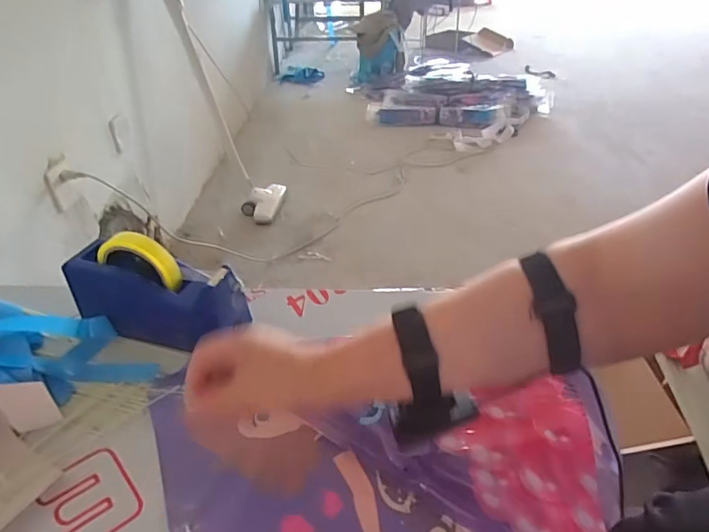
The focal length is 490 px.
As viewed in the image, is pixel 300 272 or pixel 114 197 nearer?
pixel 114 197

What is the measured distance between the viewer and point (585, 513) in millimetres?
410

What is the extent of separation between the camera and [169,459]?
467 mm

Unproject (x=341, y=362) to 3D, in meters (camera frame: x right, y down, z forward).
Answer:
(-0.010, 0.077, 0.390)

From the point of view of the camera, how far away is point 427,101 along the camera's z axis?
233.7 cm

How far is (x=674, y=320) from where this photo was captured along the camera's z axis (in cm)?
33.1

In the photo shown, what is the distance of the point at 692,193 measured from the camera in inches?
12.02

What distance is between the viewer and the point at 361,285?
1.456 metres

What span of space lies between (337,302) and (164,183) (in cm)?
131.2

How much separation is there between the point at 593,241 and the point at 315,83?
267.7cm

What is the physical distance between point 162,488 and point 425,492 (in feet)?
0.774

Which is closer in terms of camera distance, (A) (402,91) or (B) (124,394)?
(B) (124,394)

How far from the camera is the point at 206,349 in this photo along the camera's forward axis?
406mm

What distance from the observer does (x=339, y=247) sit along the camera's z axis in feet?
5.173

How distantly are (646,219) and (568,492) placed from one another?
246mm

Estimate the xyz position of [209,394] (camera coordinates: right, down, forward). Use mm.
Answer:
(-117, 103, 396)

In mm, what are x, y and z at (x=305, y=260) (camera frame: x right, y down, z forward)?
(-148, -18, 1484)

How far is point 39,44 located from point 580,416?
1194mm

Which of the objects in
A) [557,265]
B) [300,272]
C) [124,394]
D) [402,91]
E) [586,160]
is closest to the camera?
[557,265]

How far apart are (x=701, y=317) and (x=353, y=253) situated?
1263 millimetres

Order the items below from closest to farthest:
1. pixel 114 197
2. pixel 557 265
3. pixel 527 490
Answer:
pixel 557 265, pixel 527 490, pixel 114 197

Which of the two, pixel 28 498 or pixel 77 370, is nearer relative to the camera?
pixel 28 498

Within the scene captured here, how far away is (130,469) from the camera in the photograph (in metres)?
0.459
